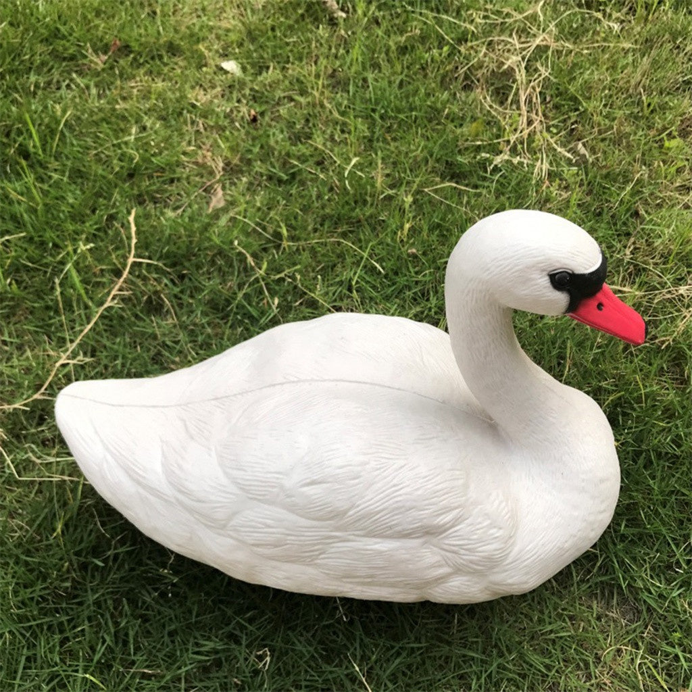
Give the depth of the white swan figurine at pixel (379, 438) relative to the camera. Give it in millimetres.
839 millimetres
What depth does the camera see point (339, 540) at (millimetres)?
847 millimetres
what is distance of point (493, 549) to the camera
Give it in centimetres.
84.8 centimetres
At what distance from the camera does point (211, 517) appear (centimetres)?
86.7 centimetres
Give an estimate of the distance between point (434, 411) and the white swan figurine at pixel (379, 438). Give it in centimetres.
5.9 centimetres
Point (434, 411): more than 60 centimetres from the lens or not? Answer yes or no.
yes
